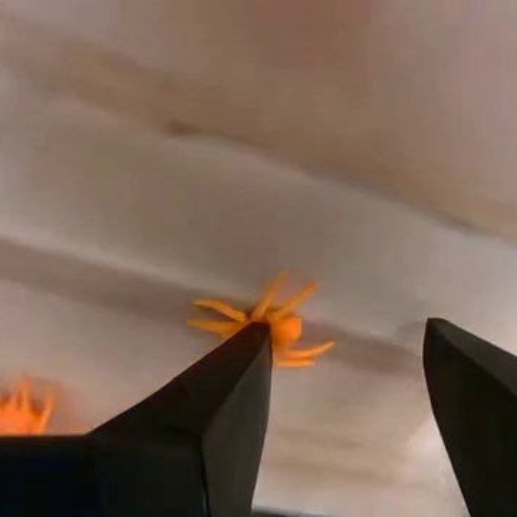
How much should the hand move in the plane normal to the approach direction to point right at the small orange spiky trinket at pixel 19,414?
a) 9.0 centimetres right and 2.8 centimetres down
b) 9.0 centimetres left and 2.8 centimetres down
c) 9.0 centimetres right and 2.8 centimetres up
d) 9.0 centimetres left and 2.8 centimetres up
b

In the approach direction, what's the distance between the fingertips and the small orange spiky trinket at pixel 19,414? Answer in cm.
0.7 centimetres.

